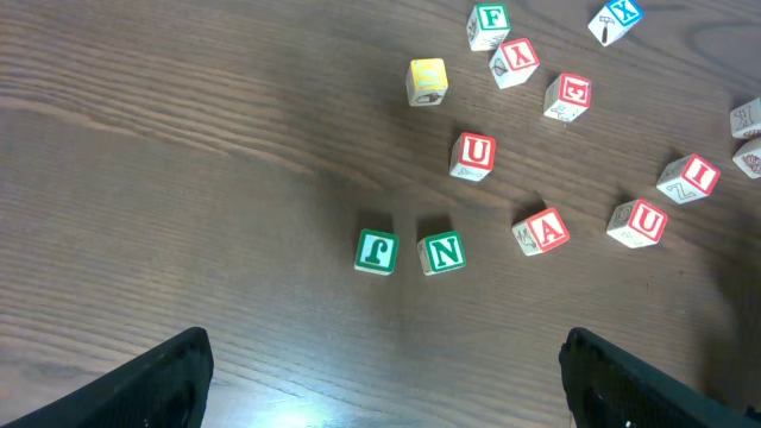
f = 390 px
Coming at the yellow-topped cube at pixel (426, 82) from the same side as the block at pixel (637, 220): is that the left or right in the camera image?
(A) right
(B) left
Answer: (A)
So that the arms' paths don't cross, which object should the right-hand arm in the image handle, the block at pixel (637, 220) or the yellow-topped cube at pixel (426, 82)?
(A) the yellow-topped cube
(B) the block
Answer: (B)
